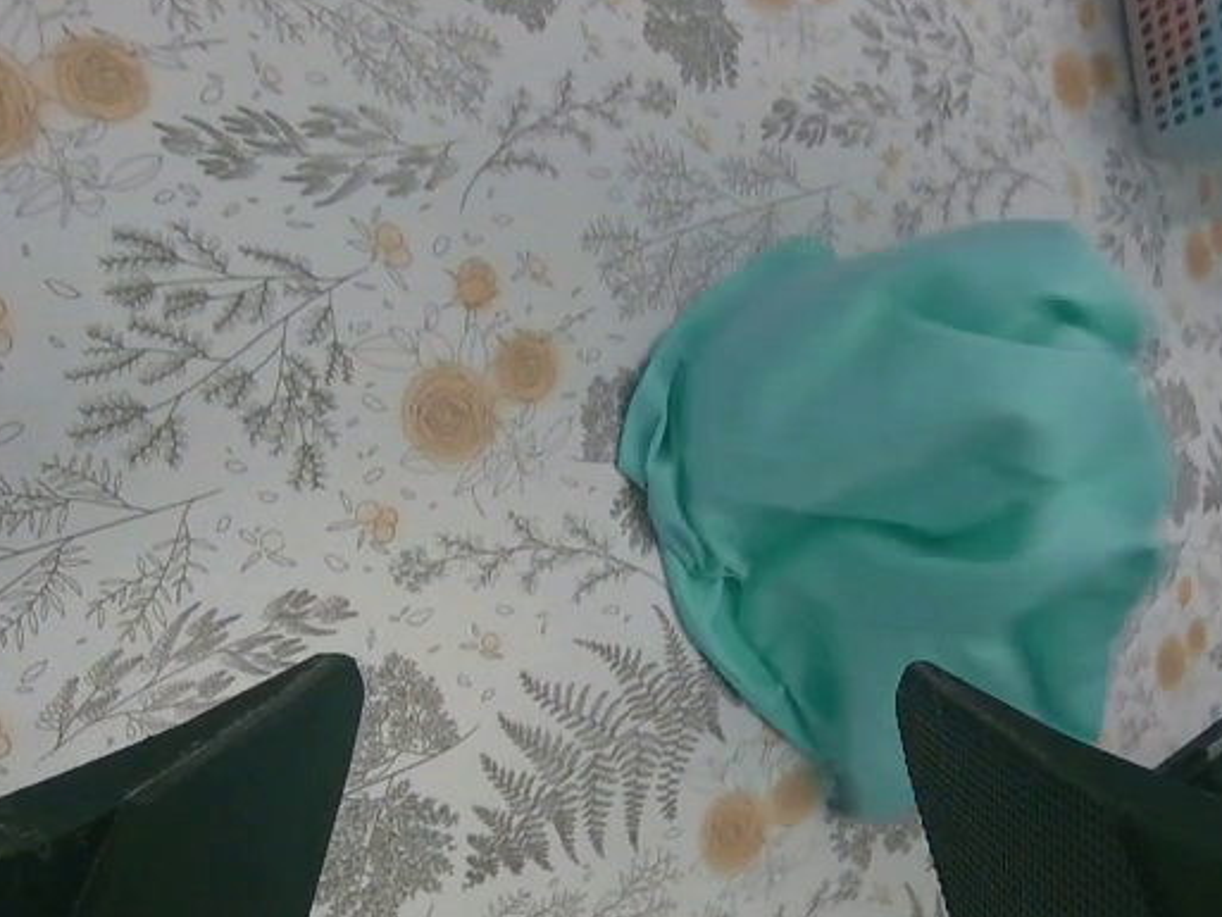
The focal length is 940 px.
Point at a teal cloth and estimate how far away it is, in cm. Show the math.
Location: (899, 456)
Endpoints: (672, 597), (1148, 409)
Size in pixels = sqrt((1148 - 672)**2 + (597 - 409)**2) = 512 px
Actual size ~ 20.7 cm
Distance = focal length * actual size / size in pixels = 940 * 20.7 / 512 = 38.0 cm
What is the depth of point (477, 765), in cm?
38.0
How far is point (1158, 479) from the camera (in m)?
0.359
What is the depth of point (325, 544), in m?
0.347
